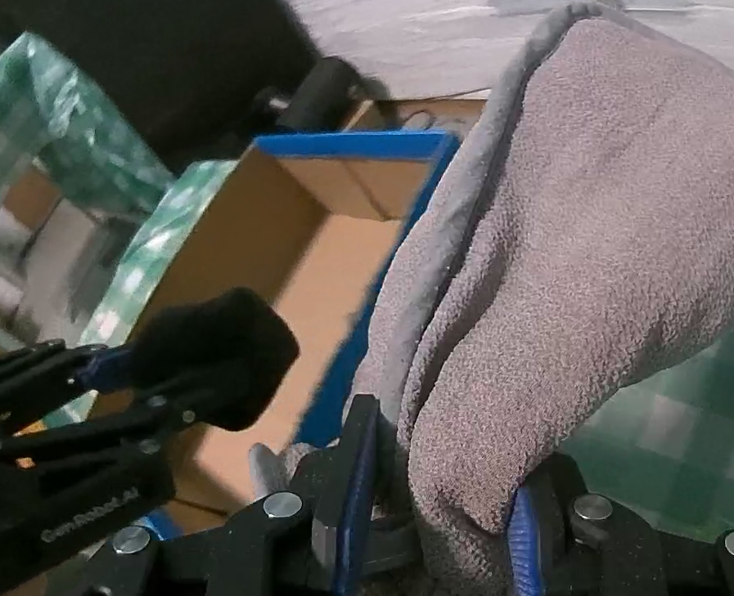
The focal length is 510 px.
In this picture, how far from the camera is the surface at (395, 527)? No need to be exact.
Answer:
That's 4 inches.
Estimate the true distance between the surface at (478, 390) and the surface at (280, 232). No need to be exact.
Answer:
About 16 inches.
From this vantage point, how far off is the surface at (464, 338)? No need to be exact.
Answer:
4 inches.
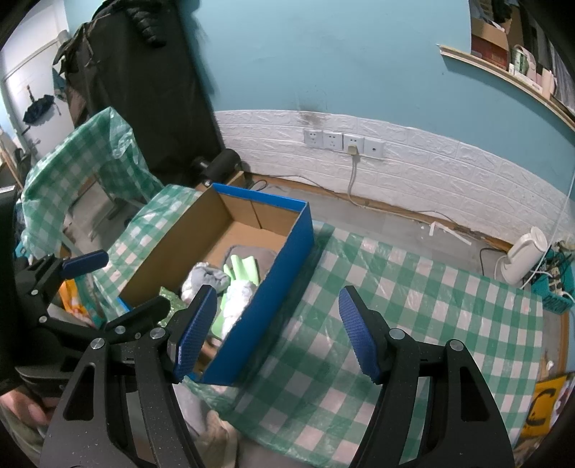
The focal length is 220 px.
In this picture, how far from the camera is the surface at (127, 206)? No need to be exact.
Answer:
That's 53 inches.
Estimate the true distance between the surface at (268, 210) and the surface at (258, 319). No need to be exact.
Answer:
About 8 inches.
From this vantage point, how far off is the surface at (188, 327)? No need to be exact.
Answer:
3 inches.
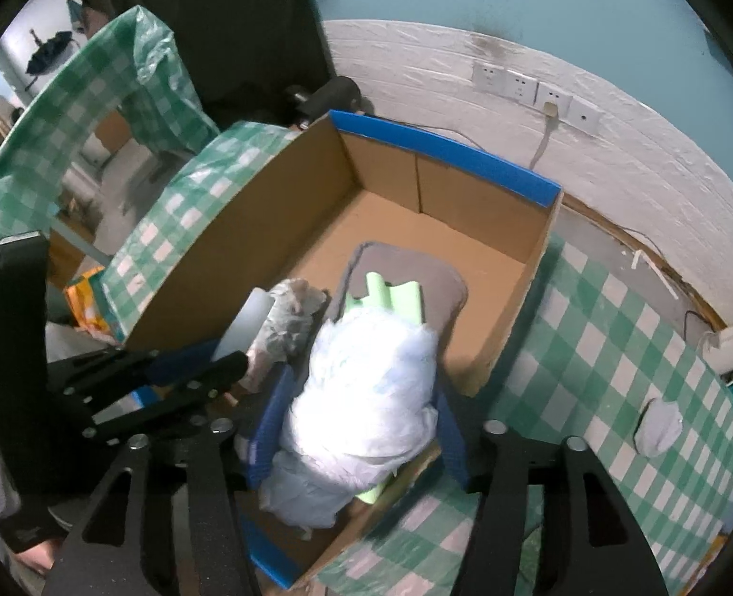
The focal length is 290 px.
In this picture, how far from the camera is the surface at (351, 167)? No need to be exact.
Answer:
That's 12 inches.
Estimate the true distance between the surface at (550, 224) and the surface at (501, 127). No need to be exact.
Answer:
About 28 inches.
From this vantage point, how far off is the surface at (501, 127)? No need to be exact.
Answer:
26 inches.
